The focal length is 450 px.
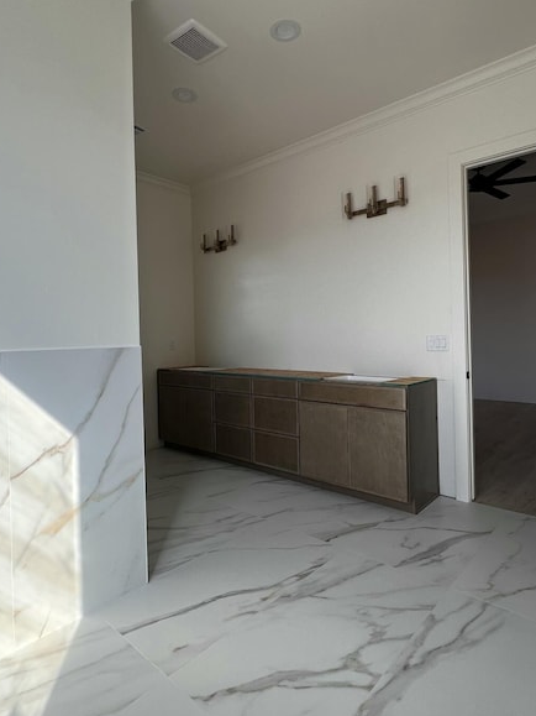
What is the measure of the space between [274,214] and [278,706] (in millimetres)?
3647

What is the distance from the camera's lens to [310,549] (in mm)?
2451

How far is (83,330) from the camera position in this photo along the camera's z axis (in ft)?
6.26

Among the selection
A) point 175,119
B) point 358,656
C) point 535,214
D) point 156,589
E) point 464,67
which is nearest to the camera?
point 358,656

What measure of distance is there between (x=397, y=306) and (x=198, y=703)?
105 inches

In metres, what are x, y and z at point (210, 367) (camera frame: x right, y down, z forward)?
(-0.61, 0.09, 4.78)

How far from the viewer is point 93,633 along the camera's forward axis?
1.83m

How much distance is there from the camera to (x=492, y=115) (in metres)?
2.79

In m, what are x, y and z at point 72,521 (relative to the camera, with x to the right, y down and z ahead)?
(-0.80, 0.66, 1.89)

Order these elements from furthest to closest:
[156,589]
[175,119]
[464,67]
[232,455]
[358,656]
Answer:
[232,455] > [175,119] > [464,67] > [156,589] > [358,656]

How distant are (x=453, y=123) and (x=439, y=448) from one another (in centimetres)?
225

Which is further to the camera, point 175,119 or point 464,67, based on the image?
point 175,119

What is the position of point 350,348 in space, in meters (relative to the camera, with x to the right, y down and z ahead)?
(0.67, -0.09, 3.65)

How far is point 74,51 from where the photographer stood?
1839 millimetres

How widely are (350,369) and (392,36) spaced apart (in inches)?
89.3

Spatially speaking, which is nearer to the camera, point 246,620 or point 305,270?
point 246,620

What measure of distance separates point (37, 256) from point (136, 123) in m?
2.26

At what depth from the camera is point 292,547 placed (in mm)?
2481

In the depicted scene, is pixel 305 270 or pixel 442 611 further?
pixel 305 270

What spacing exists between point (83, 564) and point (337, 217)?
2.99m

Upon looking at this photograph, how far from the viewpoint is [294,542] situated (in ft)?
8.34

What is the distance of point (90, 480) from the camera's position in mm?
1939

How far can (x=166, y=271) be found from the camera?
15.7 feet
